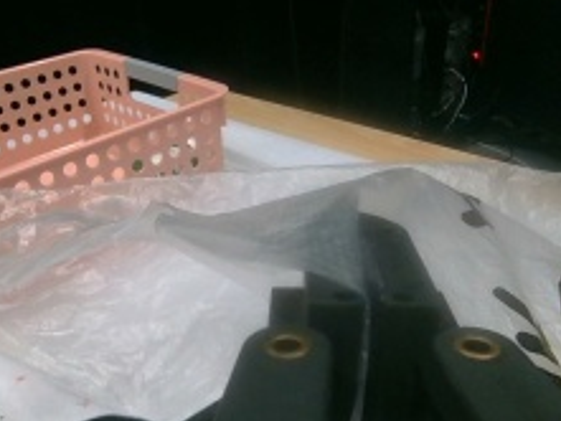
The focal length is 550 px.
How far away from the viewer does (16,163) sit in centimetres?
50.8

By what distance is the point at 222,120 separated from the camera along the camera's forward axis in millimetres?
412

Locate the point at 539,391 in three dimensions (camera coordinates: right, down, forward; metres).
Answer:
(0.030, 0.021, 0.062)

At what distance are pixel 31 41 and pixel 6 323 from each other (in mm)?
1072

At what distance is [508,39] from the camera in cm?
173.4

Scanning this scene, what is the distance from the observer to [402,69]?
62.98 inches

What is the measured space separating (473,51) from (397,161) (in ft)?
4.930

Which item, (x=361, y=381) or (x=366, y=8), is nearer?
(x=361, y=381)

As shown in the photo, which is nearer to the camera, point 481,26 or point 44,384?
point 44,384

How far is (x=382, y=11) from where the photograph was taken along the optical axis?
144.4 cm

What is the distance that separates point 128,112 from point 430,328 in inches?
18.90

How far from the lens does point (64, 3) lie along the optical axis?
1255 millimetres

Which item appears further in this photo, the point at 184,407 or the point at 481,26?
the point at 481,26

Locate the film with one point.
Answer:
(151, 270)

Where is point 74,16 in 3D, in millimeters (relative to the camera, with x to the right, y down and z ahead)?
(-458, -433, 1280)

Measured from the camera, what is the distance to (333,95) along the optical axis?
1.455 meters

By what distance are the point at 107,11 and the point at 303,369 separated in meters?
1.426

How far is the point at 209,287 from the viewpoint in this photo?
0.322 meters
